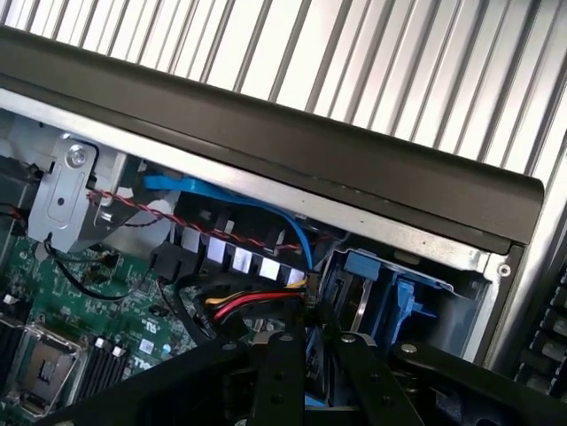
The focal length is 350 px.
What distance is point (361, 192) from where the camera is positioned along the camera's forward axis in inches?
6.25

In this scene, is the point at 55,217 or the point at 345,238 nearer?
the point at 345,238

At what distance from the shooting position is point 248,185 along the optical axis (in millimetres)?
170

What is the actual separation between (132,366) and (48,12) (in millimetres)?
408

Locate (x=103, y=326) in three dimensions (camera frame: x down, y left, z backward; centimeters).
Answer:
(11.2, 18.5, -35.5)

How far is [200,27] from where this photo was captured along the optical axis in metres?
0.37

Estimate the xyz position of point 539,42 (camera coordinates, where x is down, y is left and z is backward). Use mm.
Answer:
(-156, -229, -309)

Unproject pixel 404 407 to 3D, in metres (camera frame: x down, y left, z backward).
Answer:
(0.039, -0.025, -0.071)

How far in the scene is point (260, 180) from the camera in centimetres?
16.9

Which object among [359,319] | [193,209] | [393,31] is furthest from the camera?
[393,31]

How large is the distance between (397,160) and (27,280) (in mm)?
409

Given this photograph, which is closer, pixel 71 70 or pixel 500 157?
pixel 71 70

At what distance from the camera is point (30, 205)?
0.36 m

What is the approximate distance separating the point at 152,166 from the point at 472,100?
28.5 cm

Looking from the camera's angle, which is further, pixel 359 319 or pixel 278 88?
pixel 278 88

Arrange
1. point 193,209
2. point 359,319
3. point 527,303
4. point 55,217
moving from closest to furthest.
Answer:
point 359,319, point 193,209, point 55,217, point 527,303

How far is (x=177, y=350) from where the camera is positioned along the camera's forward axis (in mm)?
337

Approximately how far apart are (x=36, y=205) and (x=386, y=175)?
0.28 m

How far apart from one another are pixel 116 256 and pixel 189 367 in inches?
11.78

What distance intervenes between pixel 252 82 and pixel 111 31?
0.18 m

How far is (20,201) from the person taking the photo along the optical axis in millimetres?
359

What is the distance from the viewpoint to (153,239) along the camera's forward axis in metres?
0.36

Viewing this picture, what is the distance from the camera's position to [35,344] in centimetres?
36.6
